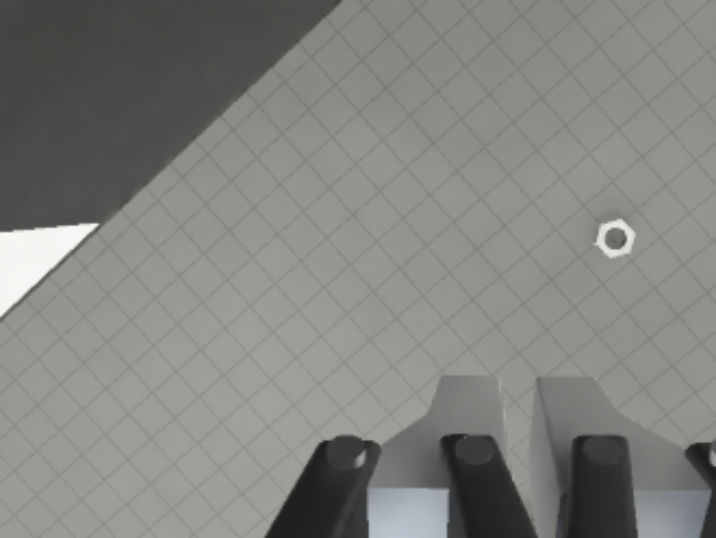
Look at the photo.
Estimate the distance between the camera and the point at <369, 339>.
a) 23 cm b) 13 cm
a)
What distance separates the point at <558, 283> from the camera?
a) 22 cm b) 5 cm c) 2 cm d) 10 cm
a)
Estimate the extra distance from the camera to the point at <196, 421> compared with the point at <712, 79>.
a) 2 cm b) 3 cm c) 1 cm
b)
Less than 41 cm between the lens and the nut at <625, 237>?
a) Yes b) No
a)
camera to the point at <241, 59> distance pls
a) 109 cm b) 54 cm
b)
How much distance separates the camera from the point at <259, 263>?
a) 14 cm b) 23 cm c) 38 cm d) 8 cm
b)
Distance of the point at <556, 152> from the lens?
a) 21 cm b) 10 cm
a)
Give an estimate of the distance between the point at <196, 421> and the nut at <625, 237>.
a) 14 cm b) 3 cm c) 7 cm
a)
